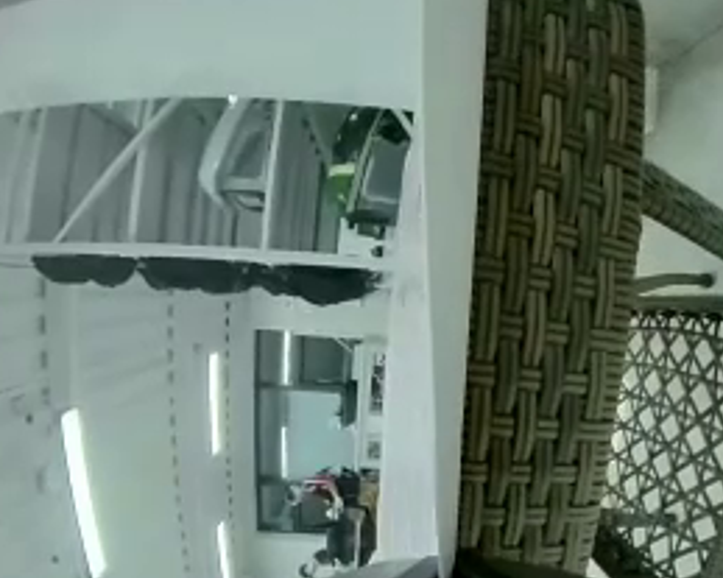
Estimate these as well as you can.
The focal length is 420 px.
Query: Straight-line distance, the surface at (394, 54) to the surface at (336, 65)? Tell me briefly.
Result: Roughly 6.5 inches.
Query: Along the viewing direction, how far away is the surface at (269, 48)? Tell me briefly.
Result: Somewhere near 45.4 inches.
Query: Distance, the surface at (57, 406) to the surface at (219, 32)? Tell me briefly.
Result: Straight line: 123.0 inches.
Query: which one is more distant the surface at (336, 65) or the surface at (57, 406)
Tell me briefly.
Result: The surface at (57, 406) lies farther out.
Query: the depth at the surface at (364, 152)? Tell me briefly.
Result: Depth: 50.5 inches.
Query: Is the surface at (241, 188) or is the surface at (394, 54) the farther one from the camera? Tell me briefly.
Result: Probably the surface at (241, 188).
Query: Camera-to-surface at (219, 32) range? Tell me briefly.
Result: Somewhere near 44.6 inches.
